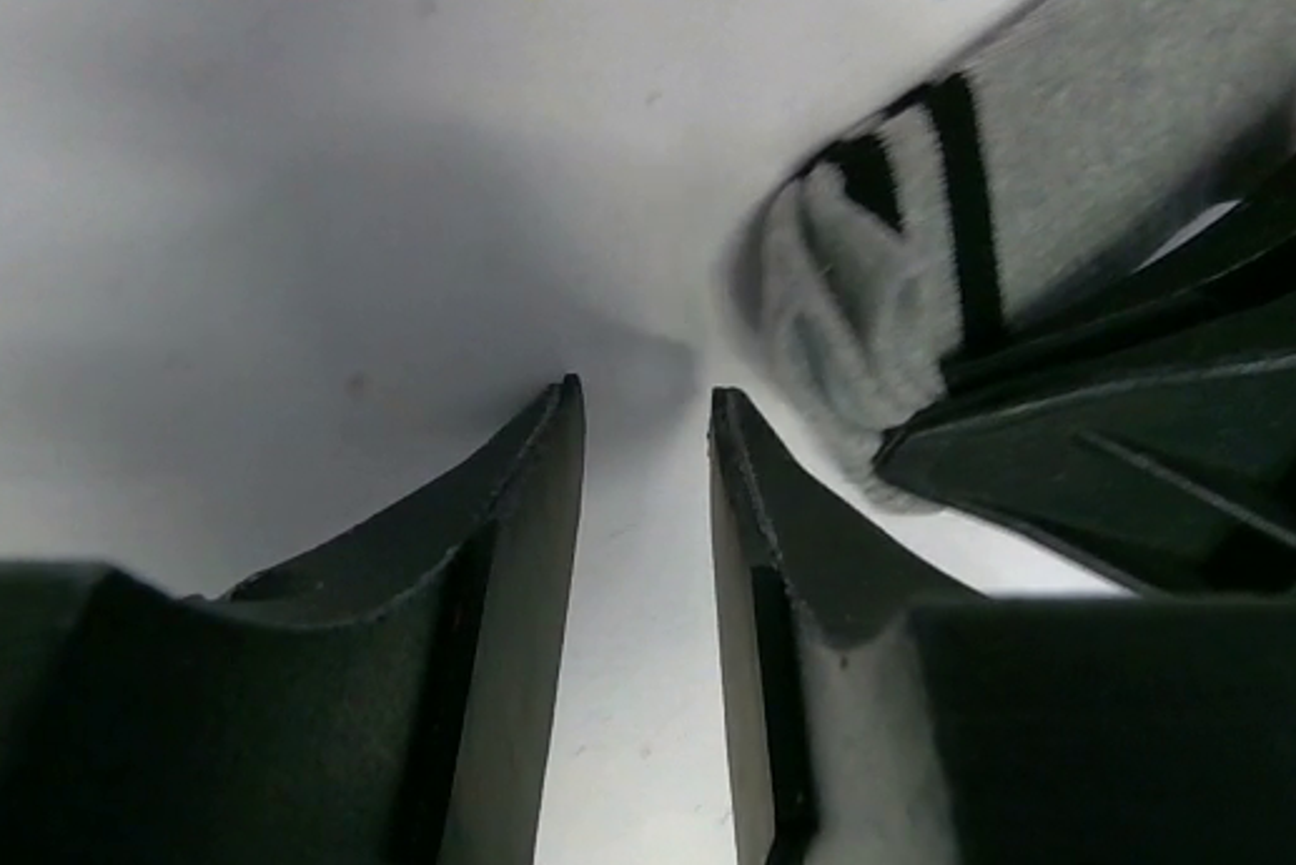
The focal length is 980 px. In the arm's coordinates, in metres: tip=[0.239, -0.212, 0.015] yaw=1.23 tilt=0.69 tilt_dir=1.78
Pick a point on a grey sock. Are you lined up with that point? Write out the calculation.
Grey sock: pixel (1139, 101)
Where the gripper would land if lowered straight down: (611, 378)
Offset right in the picture ≈ 0.115 m
Offset up in the picture ≈ 0.027 m
Picture right, in the arm's axes = (cos(yaw), sin(yaw)) = (cos(1.23), sin(1.23)) = (0.334, 0.942)
Picture up, in the arm's axes = (-sin(yaw), cos(yaw)) = (-0.942, 0.334)
Move = offset right * picture right + offset up * picture up = 0.115 * (0.334, 0.942) + 0.027 * (-0.942, 0.334) = (0.013, 0.117) m
New position = tip + move = (0.239, -0.212) + (0.013, 0.117) = (0.252, -0.095) m
Length of the move = sqrt(0.013^2 + 0.117^2) = 0.118 m
Lined up (within 0.02 m)? 0.118 >= 0.02, so no
